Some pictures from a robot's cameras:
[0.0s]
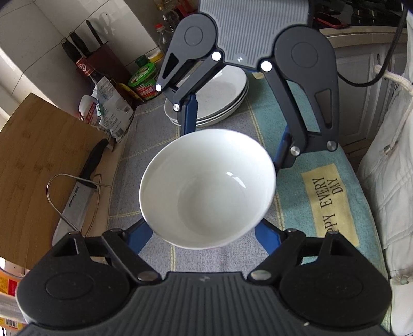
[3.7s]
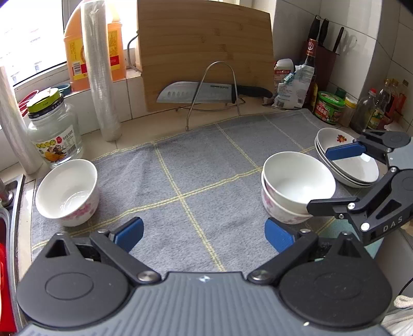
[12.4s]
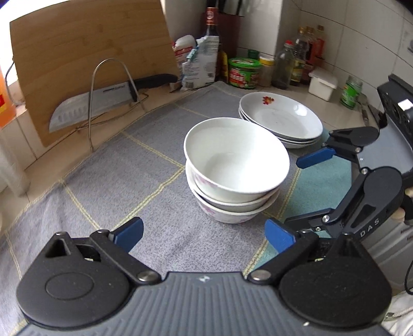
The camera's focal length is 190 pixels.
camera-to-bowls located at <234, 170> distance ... 23.6 cm
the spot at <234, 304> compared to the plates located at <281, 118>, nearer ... the spot at <234, 304>
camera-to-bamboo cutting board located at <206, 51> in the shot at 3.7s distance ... 36.0 cm
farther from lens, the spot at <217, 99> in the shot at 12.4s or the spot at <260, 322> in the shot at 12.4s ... the spot at <217, 99> in the shot at 12.4s
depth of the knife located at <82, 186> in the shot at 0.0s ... 33.3 cm
